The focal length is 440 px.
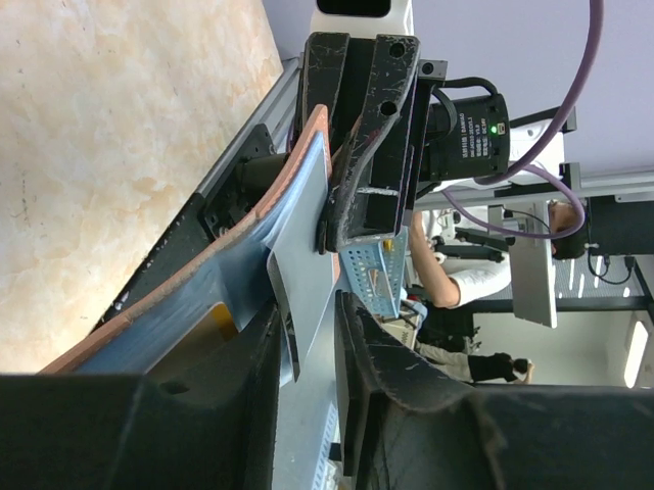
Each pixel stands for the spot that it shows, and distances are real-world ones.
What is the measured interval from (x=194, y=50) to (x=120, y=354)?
423 mm

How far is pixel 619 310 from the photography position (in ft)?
15.636

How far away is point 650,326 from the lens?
4414mm

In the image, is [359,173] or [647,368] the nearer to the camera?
[359,173]

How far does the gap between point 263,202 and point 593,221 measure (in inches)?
35.67

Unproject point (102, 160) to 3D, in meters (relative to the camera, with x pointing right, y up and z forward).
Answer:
(-0.168, 0.063, 0.323)

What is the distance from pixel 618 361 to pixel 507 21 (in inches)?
204.25

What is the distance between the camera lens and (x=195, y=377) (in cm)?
7.9

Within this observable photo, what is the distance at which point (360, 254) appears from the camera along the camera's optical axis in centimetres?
84.9

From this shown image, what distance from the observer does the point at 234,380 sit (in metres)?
0.078

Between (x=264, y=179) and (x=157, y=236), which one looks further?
(x=264, y=179)

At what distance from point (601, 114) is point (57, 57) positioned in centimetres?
73.4

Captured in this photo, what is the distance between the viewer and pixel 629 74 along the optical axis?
2.105 feet

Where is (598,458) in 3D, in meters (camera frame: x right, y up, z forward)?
(0.019, -0.015, 0.032)

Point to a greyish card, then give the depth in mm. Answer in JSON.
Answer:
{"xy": [305, 260], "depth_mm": 160}

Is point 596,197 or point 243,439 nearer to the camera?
point 243,439

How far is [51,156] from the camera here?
0.282 m

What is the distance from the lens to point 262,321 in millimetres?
117
